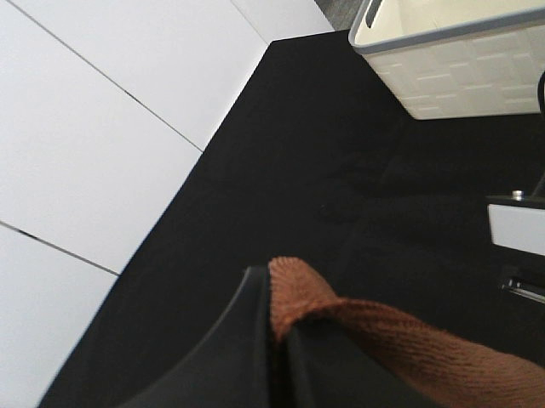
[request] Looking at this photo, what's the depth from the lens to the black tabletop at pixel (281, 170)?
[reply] 74 centimeters.
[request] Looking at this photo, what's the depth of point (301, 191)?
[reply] 68 centimeters.
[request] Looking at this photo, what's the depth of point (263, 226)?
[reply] 70 centimeters.
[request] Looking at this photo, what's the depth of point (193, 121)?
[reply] 95 centimeters.
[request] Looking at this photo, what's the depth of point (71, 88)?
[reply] 77 centimeters.
